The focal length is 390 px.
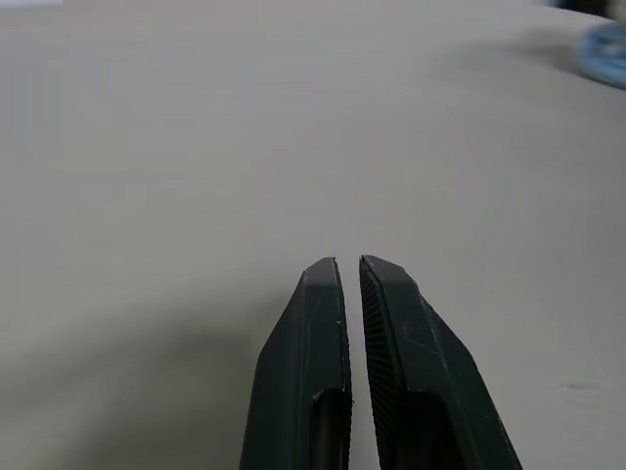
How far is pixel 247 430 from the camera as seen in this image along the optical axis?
0.182 ft

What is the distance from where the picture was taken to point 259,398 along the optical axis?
59mm

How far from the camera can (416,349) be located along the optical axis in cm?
6.3

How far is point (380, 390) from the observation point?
6.9 centimetres

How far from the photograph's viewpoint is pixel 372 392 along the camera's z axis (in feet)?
0.25

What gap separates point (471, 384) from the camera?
0.199 ft

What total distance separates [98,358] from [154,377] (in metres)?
0.02

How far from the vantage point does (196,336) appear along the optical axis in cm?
11.5

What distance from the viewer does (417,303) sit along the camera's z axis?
0.237 feet

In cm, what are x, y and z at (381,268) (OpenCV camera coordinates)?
(1.5, 0.7, 8.5)

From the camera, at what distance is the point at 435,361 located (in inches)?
2.43

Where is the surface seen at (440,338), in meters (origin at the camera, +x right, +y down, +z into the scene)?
(0.022, 0.017, 0.066)

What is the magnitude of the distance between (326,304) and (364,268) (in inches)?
0.77

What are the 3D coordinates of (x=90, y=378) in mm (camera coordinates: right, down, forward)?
(-62, 40, 107)
